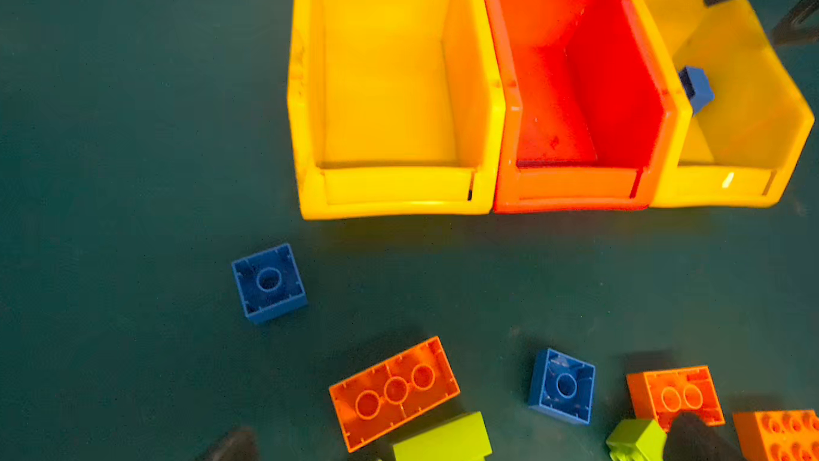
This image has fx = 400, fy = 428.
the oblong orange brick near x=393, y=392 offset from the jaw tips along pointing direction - 9.4 cm
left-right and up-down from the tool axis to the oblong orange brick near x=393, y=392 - Left by 3.1 cm / down by 9.8 cm
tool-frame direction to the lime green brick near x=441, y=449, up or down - Down
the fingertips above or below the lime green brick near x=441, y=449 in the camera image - Above
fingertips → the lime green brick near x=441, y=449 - 13.0 cm
